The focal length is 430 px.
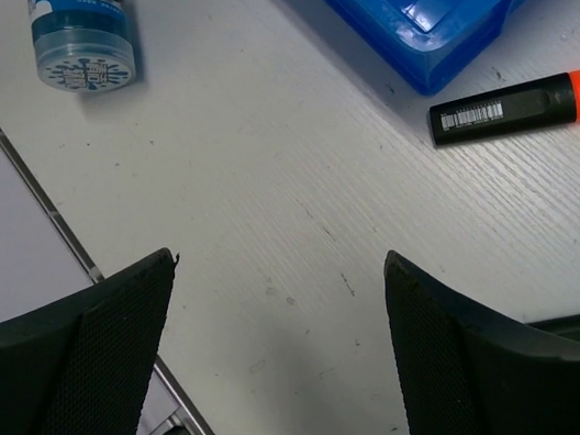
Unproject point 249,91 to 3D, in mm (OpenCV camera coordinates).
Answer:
(-28, -87, 297)

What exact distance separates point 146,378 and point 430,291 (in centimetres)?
8.3

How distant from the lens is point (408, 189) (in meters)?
0.262

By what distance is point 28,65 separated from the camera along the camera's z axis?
1.193ft

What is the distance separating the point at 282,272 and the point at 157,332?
0.518ft

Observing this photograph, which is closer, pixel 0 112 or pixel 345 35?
pixel 345 35

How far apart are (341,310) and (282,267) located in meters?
0.047

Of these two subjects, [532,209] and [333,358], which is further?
[333,358]

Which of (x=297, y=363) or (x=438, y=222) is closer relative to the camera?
(x=438, y=222)

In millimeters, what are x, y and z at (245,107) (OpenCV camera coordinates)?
(-31, -77, 298)

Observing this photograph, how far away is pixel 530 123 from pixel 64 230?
340 millimetres

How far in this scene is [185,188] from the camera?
1.026 feet

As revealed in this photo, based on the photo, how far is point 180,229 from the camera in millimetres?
313

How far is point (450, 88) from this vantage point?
0.835ft

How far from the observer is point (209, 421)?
304mm

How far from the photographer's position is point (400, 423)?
0.262 metres

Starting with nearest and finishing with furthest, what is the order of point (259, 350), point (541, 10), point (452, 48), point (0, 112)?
point (452, 48), point (541, 10), point (259, 350), point (0, 112)

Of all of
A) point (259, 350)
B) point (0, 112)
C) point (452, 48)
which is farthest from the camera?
point (0, 112)

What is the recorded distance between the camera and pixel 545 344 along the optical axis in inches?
2.85

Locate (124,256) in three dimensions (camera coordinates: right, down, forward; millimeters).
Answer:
(-126, 30, 329)

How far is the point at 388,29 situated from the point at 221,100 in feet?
0.489

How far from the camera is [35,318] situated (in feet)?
0.291

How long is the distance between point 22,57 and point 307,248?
29.9cm
